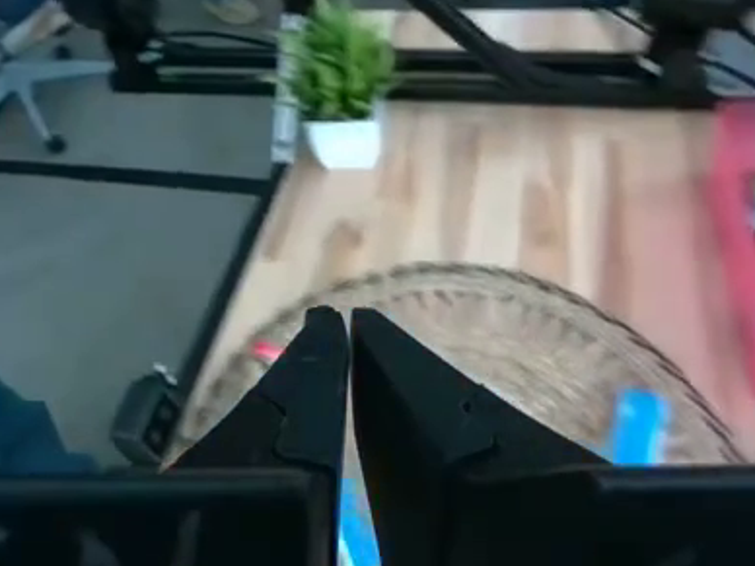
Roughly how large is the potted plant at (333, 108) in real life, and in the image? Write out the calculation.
Real span ≈ 15.8 cm
Opposite edges: (329, 168), (342, 3)
Span in the image = √((342 - 329)² + (168 - 3)²) = 166 px
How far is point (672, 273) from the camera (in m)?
0.496
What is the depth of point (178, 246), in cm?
173.2
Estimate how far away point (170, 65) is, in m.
0.801
